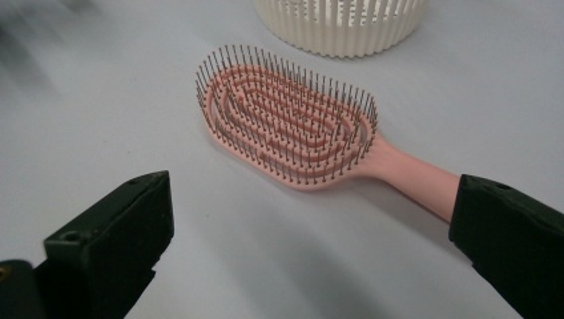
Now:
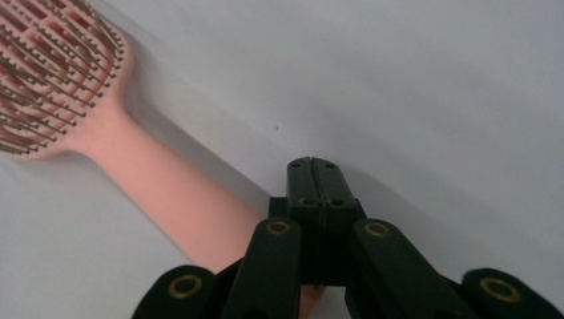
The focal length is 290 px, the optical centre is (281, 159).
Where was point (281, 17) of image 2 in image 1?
[469, 116]
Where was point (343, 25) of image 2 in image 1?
[522, 125]
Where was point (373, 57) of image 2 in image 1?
[554, 150]
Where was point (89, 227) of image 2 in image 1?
[336, 255]
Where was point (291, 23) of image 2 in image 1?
[478, 120]
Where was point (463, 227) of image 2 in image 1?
out of view
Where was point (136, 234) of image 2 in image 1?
[375, 266]
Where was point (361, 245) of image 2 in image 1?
on the gripper
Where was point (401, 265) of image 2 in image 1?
on the gripper
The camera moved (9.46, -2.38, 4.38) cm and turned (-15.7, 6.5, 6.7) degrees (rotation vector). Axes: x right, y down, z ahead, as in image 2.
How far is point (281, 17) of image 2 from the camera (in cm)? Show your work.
Match in image 1: (469, 116)
Lens distortion: small
Without the rotation = (469, 116) rotated by (15.7, -6.5, -6.7) degrees = (429, 14)
Shift in x = 429 - 281 = 148 px
Pixels from centre = 429 - 281 = 148 px
Depth = (focal length * move right - pixels from centre * move ahead) / shift = (290 * 9.46 - 148 * 4.38) / 148 = (2743.4 - 648.24) / 148 = 2095.16 / 148 = 14.2 cm
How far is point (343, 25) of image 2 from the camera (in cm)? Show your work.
Match in image 1: (522, 125)
Lens distortion: small
Without the rotation = (522, 125) rotated by (15.7, -6.5, -6.7) degrees = (478, 19)
Shift in x = 478 - 343 = 135 px
Pixels from centre = 478 - 281 = 197 px
Depth = (focal length * move right - pixels from centre * move ahead) / shift = (290 * 9.46 - 197 * 4.38) / 135 = (2743.4 - 862.86) / 135 = 1880.54 / 135 = 13.9 cm
